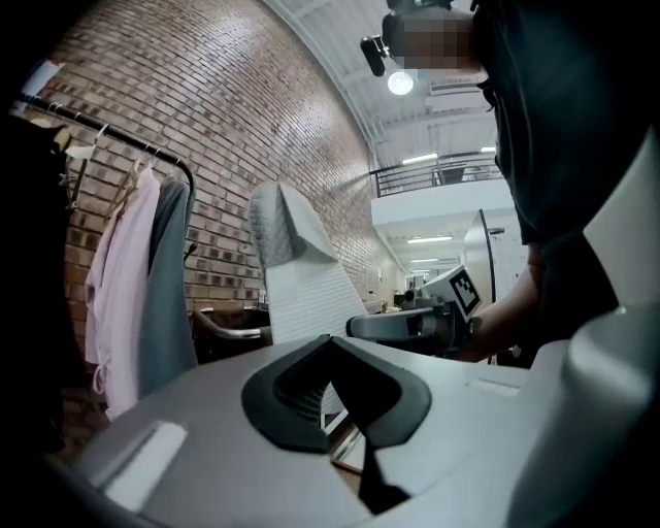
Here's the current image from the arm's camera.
What's the depth of pixel 352,319 in this frame in metres? Answer: 0.17 meters
Pixel 248,234 — depth in metres? Answer: 0.79 meters
Which of the two, pixel 452,169 or pixel 315,175, is further from the camera? Answer: Pixel 452,169
What's the depth to pixel 422,275 in metres? Answer: 5.12 meters
How far off is pixel 377,254 from whoever took this picture in metres? Answer: 3.46 meters
